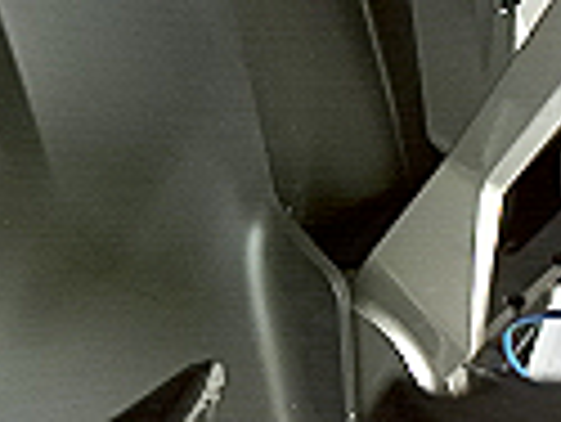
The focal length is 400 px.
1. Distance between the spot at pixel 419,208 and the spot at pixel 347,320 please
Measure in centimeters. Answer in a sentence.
From the spot at pixel 419,208 to the spot at pixel 347,320 it is 7.8 centimeters.
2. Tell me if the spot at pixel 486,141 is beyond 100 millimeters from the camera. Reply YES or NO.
YES
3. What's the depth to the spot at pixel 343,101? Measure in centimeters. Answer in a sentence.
In camera coordinates, the spot at pixel 343,101 has a depth of 35.7 centimeters.
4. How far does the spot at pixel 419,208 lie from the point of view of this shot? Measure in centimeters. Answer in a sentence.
From the viewpoint of this photo, the spot at pixel 419,208 is 22.3 centimeters away.
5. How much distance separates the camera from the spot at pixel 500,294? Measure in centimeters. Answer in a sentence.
The depth of the spot at pixel 500,294 is 21.1 centimeters.
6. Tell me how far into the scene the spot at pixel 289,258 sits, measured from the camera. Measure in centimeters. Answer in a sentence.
The depth of the spot at pixel 289,258 is 24.7 centimeters.
